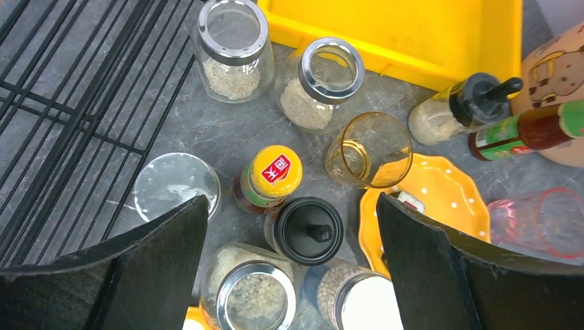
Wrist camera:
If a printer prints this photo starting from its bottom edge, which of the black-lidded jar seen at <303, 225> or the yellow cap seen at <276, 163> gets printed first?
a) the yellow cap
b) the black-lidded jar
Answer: b
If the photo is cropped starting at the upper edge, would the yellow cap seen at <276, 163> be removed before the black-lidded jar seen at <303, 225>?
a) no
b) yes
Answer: b
